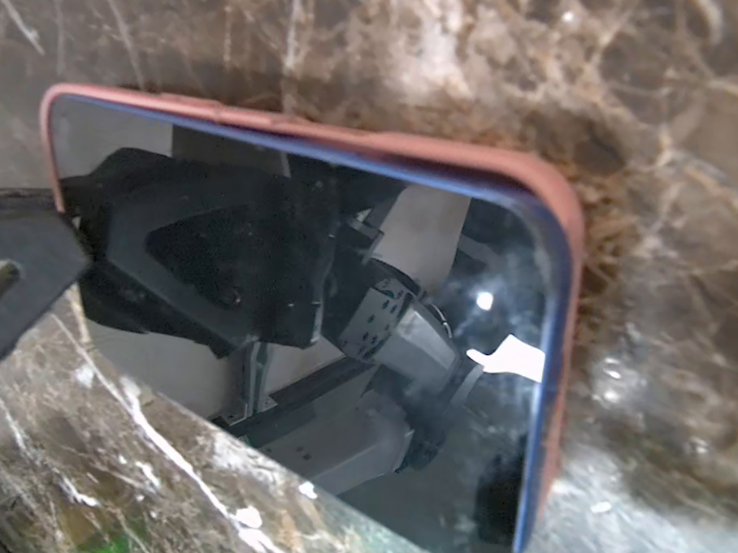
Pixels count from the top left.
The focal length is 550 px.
Prompt: What is the range offset of the surface at (40, 510) behind the surface at (536, 425)?
[a] 0.221 metres
[b] 0.425 metres
Response: a

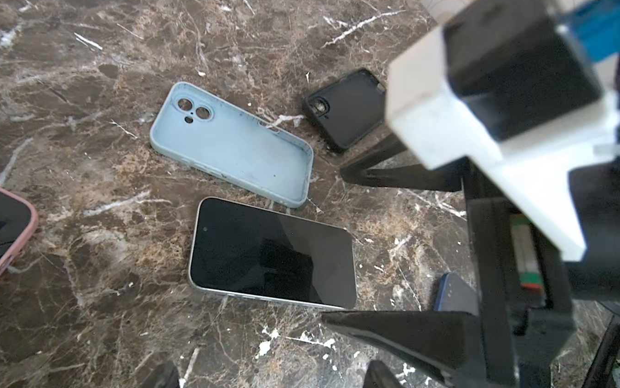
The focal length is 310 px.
Prompt: What is the range offset of the surface at (242, 224) behind the surface at (401, 85)?
[a] 0.057 metres
[b] 0.153 metres
[c] 0.093 metres
[d] 0.035 metres
Response: b

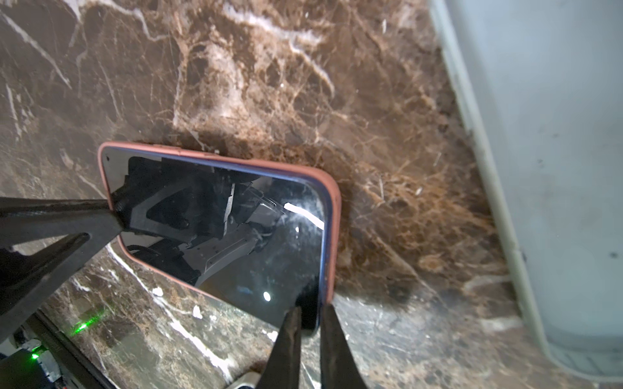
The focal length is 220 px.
Prompt: What is the range offset of the surface at (84, 77) behind the surface at (384, 277)?
[a] 0.066 metres
[b] 0.103 metres
[c] 0.043 metres
Response: c

